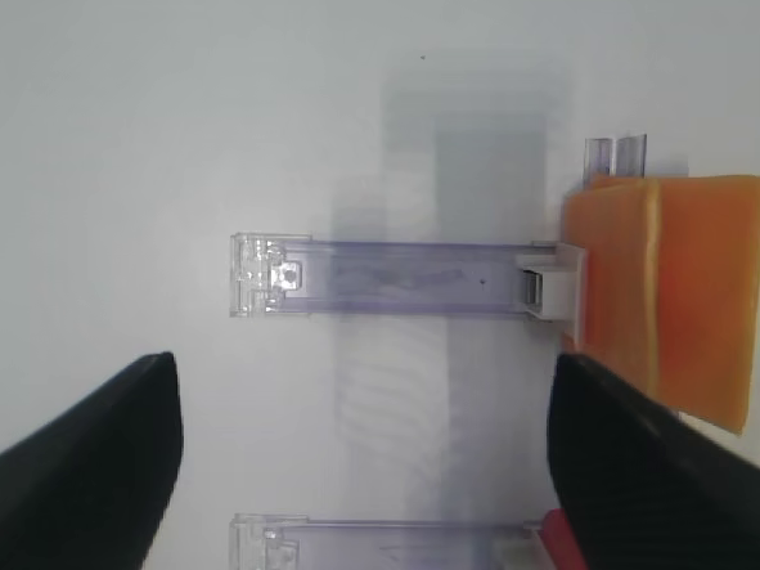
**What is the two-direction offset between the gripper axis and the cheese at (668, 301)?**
10.1 centimeters right / 2.7 centimeters down

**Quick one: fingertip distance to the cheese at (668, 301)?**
about 13.4 centimeters

